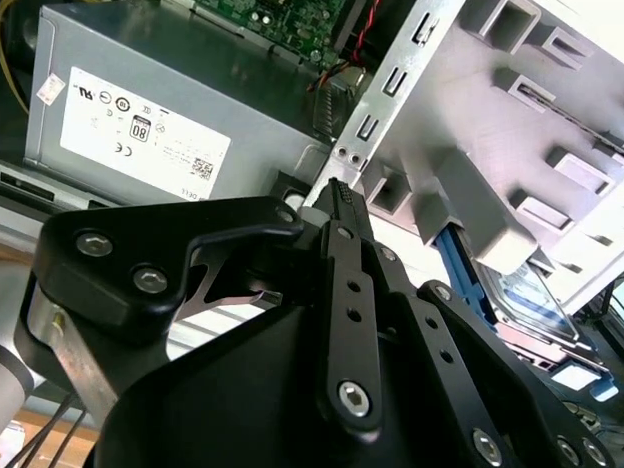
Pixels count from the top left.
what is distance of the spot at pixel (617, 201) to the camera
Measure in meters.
about 0.374 m
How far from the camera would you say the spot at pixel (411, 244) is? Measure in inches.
about 16.1 in
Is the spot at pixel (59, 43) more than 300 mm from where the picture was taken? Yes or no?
no
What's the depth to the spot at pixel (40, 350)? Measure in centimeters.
about 8.4 cm
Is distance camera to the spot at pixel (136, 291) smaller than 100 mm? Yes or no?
yes
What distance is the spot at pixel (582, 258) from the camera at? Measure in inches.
about 16.2 in
